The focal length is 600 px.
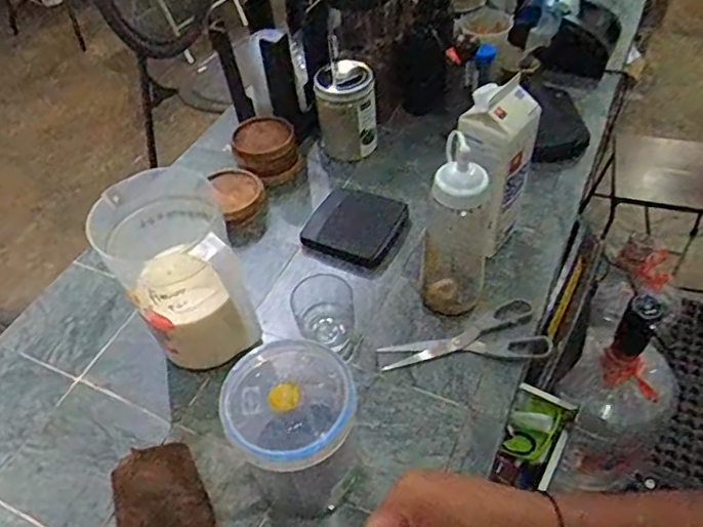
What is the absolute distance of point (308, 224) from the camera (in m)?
0.86

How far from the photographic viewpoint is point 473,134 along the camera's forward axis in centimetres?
70.1

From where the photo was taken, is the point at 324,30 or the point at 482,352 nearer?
the point at 482,352

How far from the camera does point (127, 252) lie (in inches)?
26.23

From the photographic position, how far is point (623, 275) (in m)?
1.45

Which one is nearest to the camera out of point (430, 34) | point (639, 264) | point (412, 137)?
point (430, 34)

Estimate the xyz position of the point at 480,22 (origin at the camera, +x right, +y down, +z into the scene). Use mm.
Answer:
(230, -432, 1075)

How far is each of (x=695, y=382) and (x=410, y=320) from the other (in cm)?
140.2

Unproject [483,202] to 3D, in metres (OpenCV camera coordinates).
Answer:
(0.141, -0.065, 0.641)

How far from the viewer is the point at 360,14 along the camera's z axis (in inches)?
37.87

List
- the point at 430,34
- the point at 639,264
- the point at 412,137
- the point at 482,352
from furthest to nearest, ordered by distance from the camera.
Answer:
the point at 639,264 > the point at 412,137 > the point at 430,34 > the point at 482,352

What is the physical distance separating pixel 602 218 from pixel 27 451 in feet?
7.62

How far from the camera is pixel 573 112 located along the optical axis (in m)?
1.03

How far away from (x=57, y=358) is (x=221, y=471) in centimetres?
28.2

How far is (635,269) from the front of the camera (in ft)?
4.79

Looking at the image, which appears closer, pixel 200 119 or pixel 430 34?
pixel 430 34

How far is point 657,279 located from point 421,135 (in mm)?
827

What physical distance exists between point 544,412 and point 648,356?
0.53 m

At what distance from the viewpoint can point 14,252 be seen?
7.763ft

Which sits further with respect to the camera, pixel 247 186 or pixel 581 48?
pixel 581 48

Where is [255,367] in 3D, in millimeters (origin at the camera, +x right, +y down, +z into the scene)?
(-85, 93, 535)

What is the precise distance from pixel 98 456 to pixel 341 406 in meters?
0.33

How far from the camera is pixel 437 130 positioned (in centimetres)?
106.4
